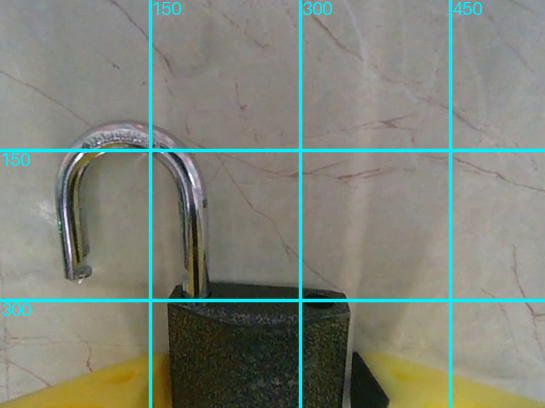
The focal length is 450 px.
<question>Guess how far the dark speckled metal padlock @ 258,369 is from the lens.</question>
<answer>7.6 cm</answer>
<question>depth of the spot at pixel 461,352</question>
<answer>9.3 cm</answer>
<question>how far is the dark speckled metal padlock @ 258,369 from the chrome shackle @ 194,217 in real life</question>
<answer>2.8 cm</answer>
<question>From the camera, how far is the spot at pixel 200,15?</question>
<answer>7.2 cm</answer>
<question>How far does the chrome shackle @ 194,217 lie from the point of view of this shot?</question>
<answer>7.9 cm</answer>
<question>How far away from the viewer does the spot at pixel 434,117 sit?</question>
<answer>7.9 cm</answer>
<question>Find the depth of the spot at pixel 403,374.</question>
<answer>7.7 cm</answer>
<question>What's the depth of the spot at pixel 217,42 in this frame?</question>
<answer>7.3 cm</answer>
